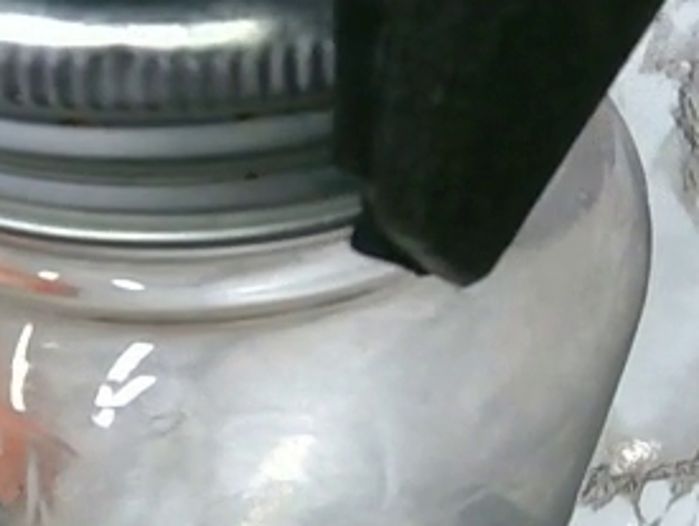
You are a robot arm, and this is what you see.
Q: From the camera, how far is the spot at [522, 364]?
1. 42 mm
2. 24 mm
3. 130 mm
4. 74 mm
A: 4. 74 mm
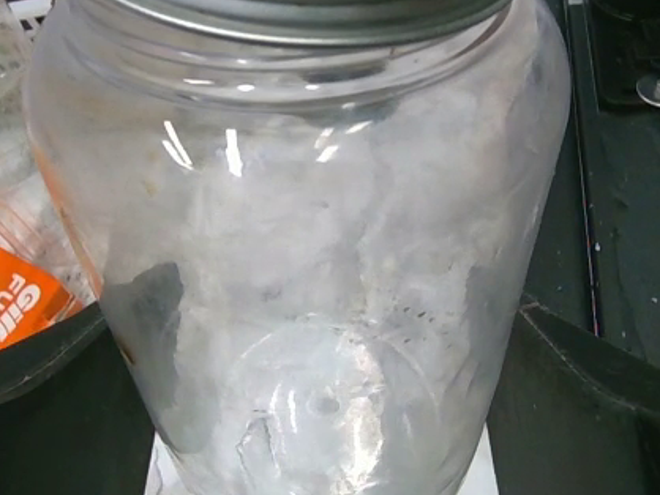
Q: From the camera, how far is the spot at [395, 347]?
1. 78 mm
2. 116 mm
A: 1. 78 mm
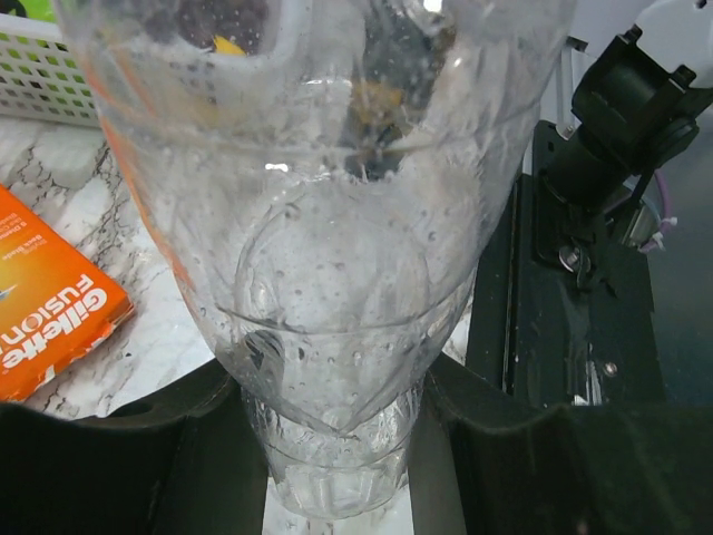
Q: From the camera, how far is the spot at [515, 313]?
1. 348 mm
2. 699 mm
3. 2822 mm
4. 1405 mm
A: 1. 348 mm
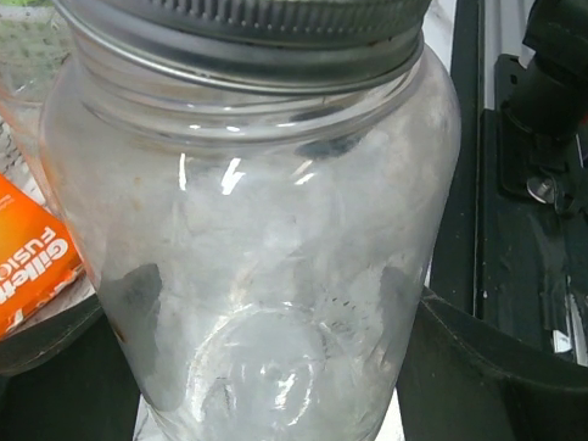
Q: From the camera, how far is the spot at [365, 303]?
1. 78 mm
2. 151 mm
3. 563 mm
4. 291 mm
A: 1. 78 mm
